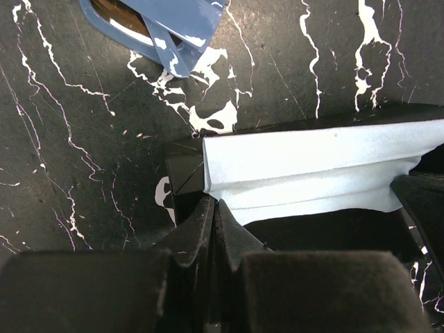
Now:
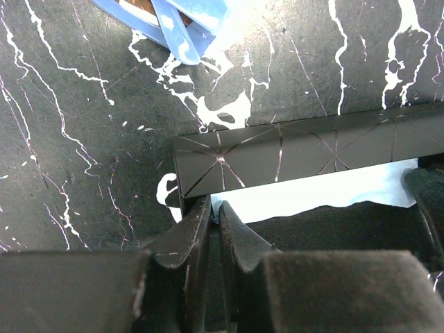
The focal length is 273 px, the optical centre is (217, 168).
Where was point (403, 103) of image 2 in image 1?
[374, 105]
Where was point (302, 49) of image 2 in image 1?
[280, 61]
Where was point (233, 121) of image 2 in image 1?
[222, 127]
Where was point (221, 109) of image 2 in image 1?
[211, 117]
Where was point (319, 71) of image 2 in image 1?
[296, 80]
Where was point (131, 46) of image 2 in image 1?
[129, 64]
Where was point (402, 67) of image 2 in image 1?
[370, 74]
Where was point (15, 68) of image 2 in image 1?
[28, 86]
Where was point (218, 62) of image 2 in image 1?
[206, 75]
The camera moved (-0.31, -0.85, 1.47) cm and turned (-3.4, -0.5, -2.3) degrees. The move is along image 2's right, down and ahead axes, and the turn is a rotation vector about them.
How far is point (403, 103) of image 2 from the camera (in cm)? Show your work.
Match in image 1: (374, 105)
Lens distortion: small
With the camera's turn undone = (374, 105) rotated by (3.4, 0.5, 2.3) degrees = (382, 94)
Disparity in x = 382 - 403 = -21 px
Pixels from centre = 382 - 217 = 165 px
Depth = (focal length · move right - pixels from centre · move ahead) / disparity = (273 · (-0.31) - 165 · 1.47) / (-21) = (-84.63 - 242.55) / (-21) = -327.18 / (-21) = 15.6 cm
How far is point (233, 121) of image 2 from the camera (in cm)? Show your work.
Match in image 1: (222, 127)
Lens distortion: small
With the camera's turn undone = (222, 127) rotated by (3.4, 0.5, 2.3) degrees = (226, 111)
Disparity in y = 111 - 121 = -10 px
Pixels from centre = 111 - 168 = -57 px
Depth = (focal length · move down - pixels from centre · move ahead) / disparity = (273 · (-0.85) - (-57) · 1.47) / (-10) = (-232.05 - (-83.79)) / (-10) = -148.26 / (-10) = 14.8 cm
